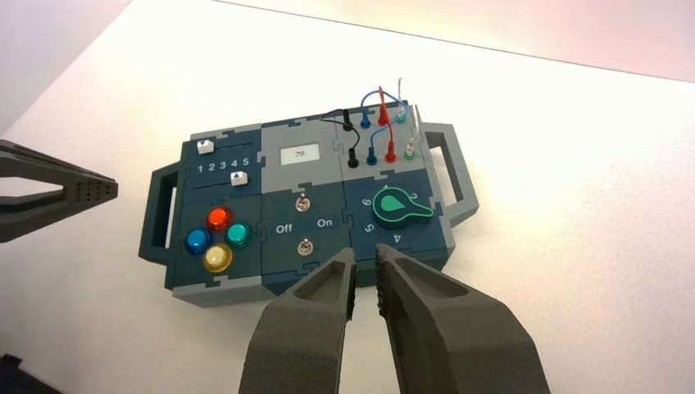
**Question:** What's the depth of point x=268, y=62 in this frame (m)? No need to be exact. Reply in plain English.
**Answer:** The range from the camera to point x=268, y=62 is 0.64 meters.

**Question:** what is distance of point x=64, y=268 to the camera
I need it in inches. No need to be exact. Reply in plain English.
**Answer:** Looking through the camera, point x=64, y=268 is about 19 inches away.

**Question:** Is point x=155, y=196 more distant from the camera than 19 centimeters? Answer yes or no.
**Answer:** yes

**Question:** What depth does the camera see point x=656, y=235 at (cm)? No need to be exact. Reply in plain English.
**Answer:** From the lens, point x=656, y=235 is about 43 centimeters away.

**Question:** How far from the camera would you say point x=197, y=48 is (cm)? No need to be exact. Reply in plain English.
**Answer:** Relative to the camera, point x=197, y=48 sits at a depth of 68 centimeters.

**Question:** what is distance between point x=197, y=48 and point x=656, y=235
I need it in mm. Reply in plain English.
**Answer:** The straight-line distance between point x=197, y=48 and point x=656, y=235 is 799 millimeters.

